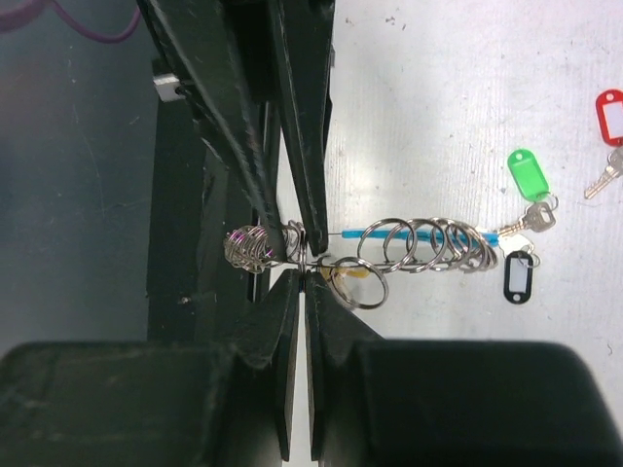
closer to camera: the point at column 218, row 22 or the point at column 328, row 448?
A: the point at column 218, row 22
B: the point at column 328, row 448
B
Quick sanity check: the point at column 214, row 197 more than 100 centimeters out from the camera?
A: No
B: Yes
A
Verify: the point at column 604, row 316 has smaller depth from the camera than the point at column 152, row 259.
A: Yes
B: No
A
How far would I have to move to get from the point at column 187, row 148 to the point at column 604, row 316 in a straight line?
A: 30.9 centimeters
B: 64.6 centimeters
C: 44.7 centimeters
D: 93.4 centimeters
C
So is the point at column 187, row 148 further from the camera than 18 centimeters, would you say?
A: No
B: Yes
B
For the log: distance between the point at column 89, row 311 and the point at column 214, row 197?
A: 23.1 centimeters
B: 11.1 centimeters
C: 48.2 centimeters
A
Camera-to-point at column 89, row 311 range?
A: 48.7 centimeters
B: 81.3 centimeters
A
